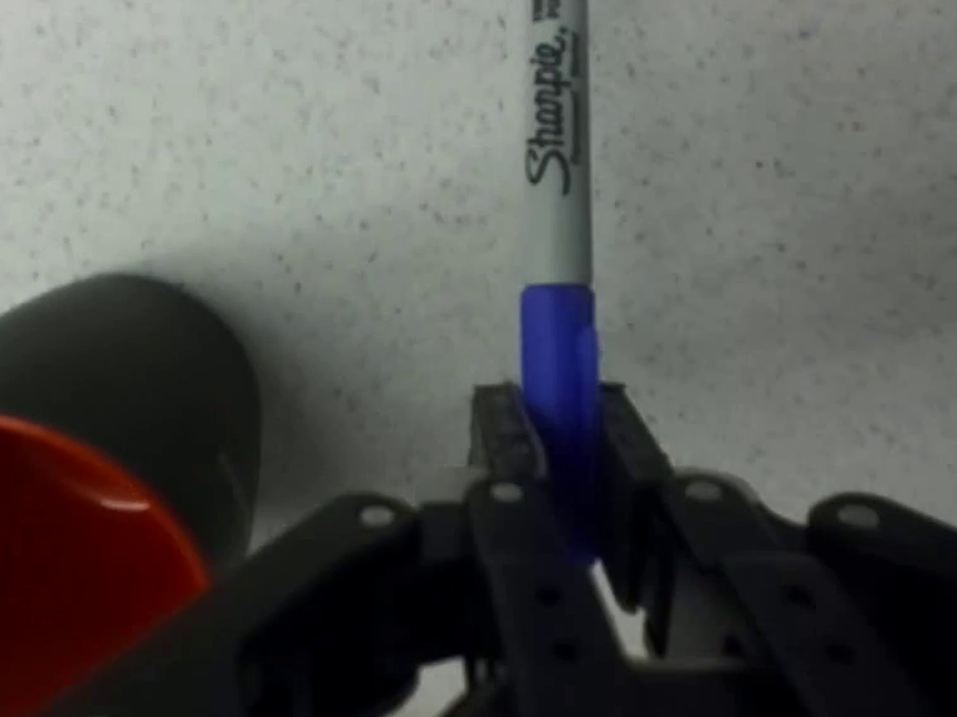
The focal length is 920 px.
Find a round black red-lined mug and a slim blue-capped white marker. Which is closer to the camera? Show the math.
Round black red-lined mug: pixel (13, 513), depth ~ 24.2 cm
Slim blue-capped white marker: pixel (555, 300), depth ~ 15.9 cm
Comparison: 15.9 < 24.2
Closer to the camera: slim blue-capped white marker
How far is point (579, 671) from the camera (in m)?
0.087
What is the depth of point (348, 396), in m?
0.249
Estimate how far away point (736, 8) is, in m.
0.200
